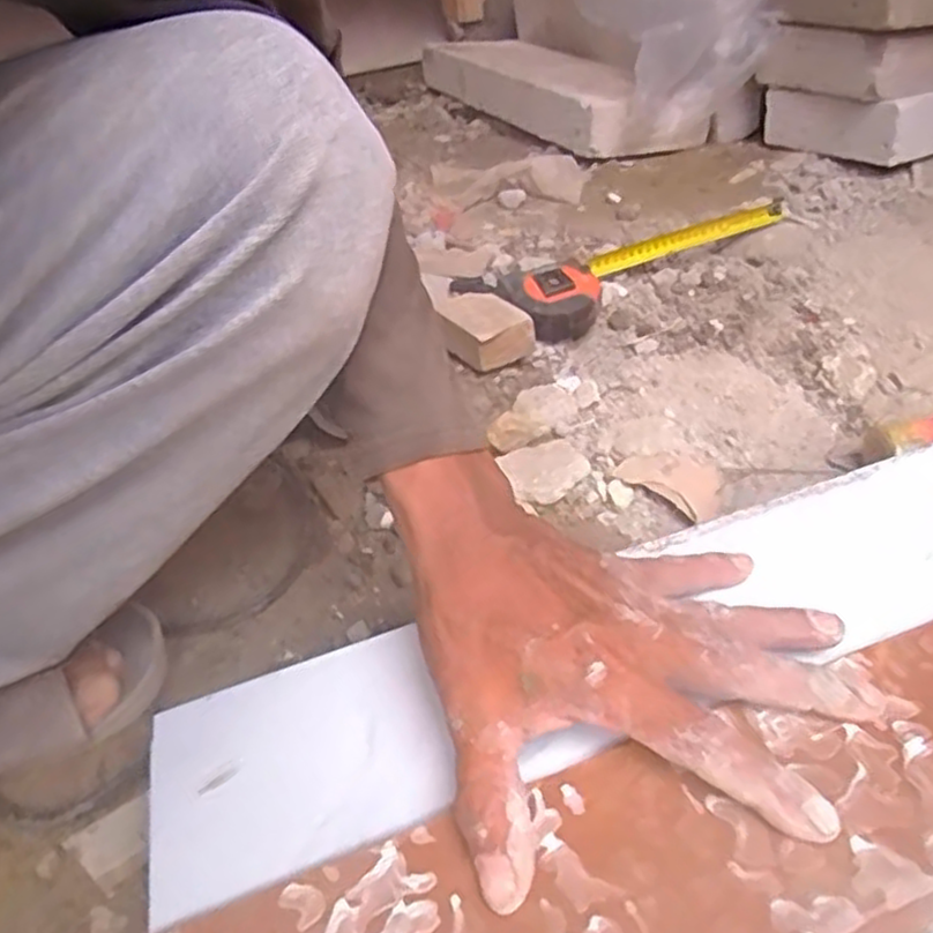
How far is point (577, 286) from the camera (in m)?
0.825
